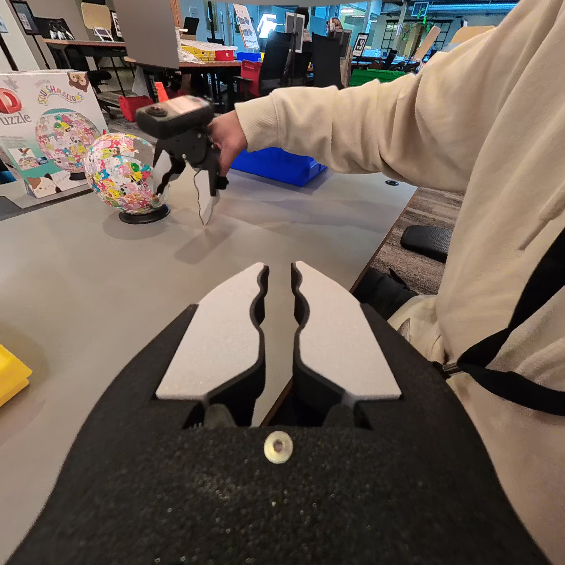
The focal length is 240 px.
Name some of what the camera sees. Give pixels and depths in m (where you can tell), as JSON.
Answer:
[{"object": "blue bin", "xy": [275, 165], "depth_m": 0.581}, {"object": "colourful puzzle ball", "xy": [122, 174], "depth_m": 0.365}, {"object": "grey table", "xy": [91, 290], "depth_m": 0.315}, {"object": "black ring stand", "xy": [144, 217]}]

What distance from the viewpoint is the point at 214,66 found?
2.649 m

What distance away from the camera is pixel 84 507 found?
0.041 m

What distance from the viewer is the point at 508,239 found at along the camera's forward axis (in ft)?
0.618

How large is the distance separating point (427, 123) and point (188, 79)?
5.645m

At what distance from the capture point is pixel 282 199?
0.535 m

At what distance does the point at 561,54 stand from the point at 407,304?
340 millimetres

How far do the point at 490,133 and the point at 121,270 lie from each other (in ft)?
1.511

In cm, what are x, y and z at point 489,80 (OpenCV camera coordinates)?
(21.6, -21.1, 24.8)

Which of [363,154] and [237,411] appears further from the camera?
[363,154]

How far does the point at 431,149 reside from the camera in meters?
0.330

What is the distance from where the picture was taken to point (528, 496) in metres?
0.166

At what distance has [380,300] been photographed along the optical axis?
0.475 meters

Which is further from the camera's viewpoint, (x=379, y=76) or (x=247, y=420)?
(x=379, y=76)

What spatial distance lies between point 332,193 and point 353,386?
1.866 feet

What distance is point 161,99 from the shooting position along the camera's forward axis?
1.726 meters

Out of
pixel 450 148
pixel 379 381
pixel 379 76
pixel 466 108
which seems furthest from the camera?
pixel 379 76

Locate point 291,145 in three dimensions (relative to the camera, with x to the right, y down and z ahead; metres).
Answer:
(0.016, -0.237, 0.410)
